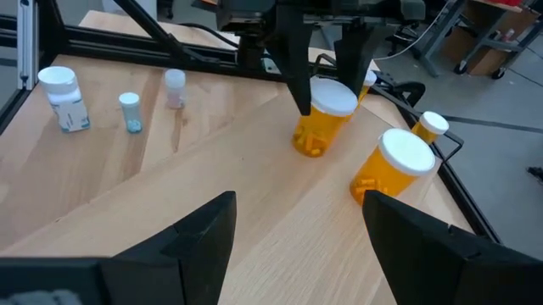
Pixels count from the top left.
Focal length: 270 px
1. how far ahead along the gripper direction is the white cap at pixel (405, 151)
10.4 cm
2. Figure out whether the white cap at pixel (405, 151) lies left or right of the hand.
Right
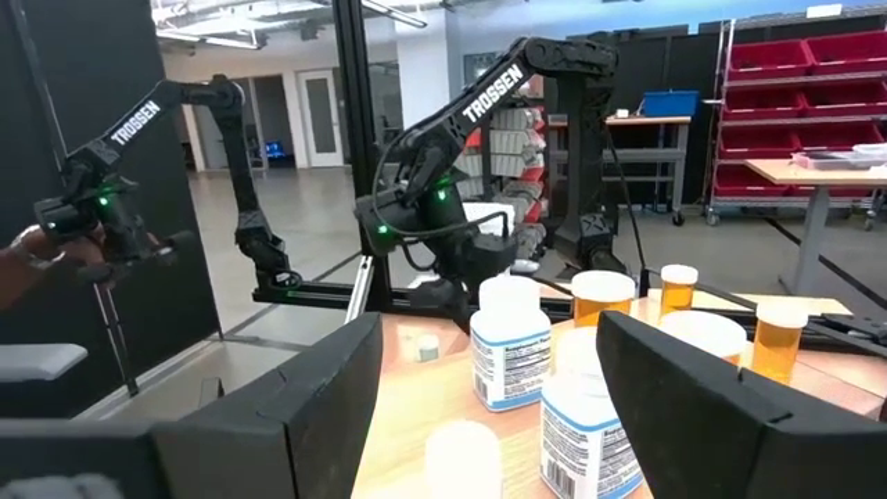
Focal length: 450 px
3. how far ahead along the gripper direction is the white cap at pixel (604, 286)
20.3 cm
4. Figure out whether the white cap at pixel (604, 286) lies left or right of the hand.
Right
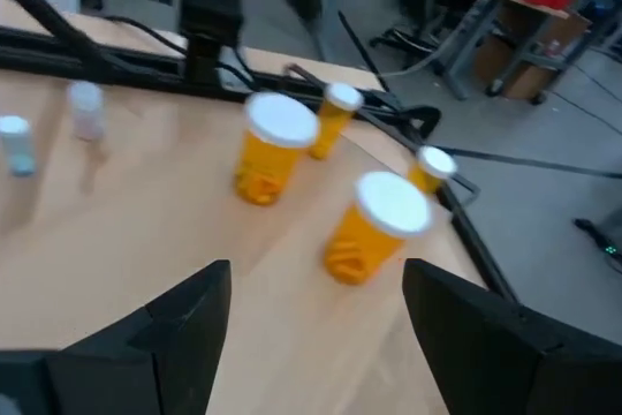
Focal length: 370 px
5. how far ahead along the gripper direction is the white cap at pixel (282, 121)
13.6 cm
